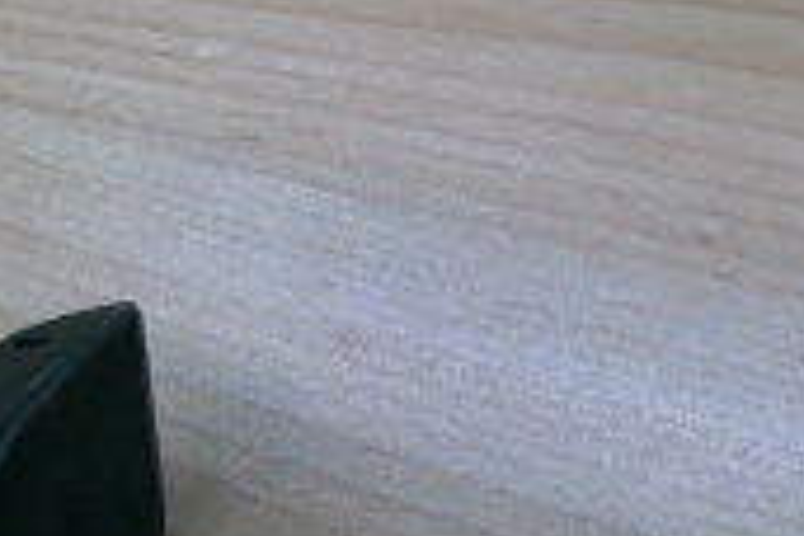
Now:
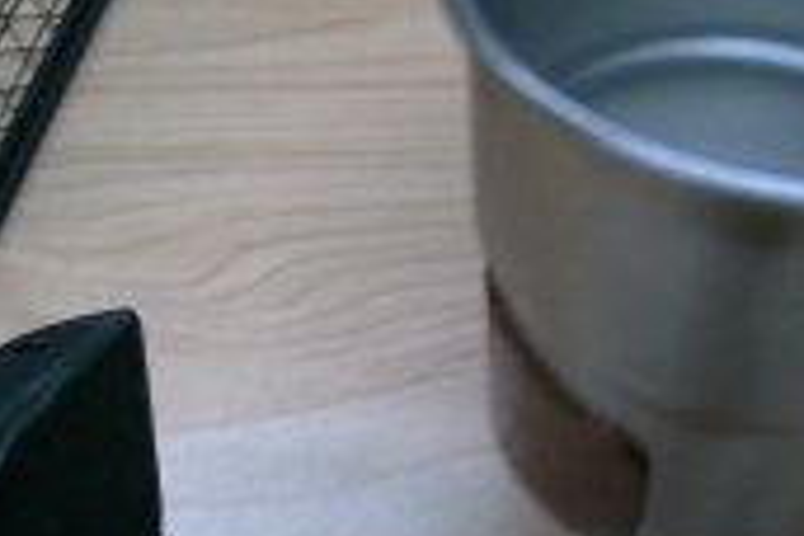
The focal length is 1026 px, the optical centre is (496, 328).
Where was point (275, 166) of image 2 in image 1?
out of view
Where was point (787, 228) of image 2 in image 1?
moved
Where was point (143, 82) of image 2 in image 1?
out of view
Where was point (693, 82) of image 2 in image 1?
out of view
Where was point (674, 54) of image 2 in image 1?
out of view
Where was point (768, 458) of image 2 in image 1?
out of view
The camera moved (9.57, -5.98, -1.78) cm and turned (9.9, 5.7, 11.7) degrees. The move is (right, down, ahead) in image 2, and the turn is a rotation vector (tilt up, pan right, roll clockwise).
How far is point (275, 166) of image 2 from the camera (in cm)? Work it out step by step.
In image 1: out of view, so can't triangulate
Depth ≈ 20.6 cm
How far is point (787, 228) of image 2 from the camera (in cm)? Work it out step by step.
In image 1: it moved, so can't triangulate
Depth ≈ 8.8 cm
